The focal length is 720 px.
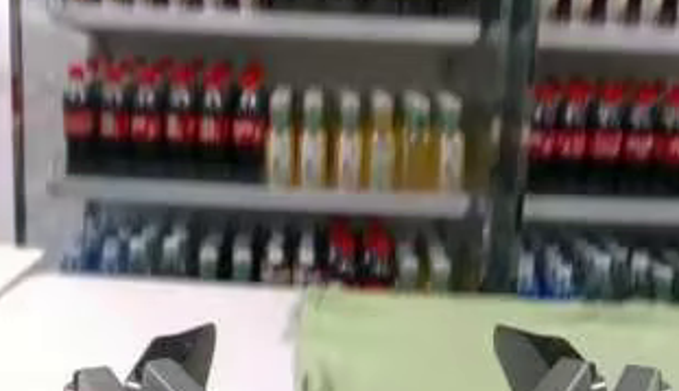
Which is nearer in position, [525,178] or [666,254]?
[525,178]

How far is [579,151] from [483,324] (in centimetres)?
94.2

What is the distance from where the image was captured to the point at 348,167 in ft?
4.893

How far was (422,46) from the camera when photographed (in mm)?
1760

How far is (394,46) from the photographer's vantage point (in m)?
1.760

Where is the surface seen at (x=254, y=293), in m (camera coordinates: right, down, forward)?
(-0.084, 0.095, 0.705)

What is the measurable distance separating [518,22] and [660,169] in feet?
1.514

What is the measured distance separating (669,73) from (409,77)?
25.17 inches

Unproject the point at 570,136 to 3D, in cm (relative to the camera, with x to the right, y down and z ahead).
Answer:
(47.5, -12.2, 150.2)

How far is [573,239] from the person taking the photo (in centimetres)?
168.9

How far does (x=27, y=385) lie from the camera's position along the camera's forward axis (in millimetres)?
502

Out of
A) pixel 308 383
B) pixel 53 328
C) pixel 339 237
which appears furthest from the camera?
pixel 339 237

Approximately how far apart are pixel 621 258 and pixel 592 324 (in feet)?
3.236

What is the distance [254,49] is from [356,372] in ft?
4.283

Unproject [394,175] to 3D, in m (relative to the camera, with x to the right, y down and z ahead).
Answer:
(0.112, -0.042, 1.514)

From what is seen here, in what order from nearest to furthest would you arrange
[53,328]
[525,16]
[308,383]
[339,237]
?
[308,383], [53,328], [525,16], [339,237]

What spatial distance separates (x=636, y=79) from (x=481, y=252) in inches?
26.20

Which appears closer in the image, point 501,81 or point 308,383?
point 308,383

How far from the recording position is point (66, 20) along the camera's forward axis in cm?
142.5

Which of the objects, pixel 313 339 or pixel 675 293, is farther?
pixel 675 293

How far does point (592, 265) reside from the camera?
1552mm

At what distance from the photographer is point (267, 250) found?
1.580 metres

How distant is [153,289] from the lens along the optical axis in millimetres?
695
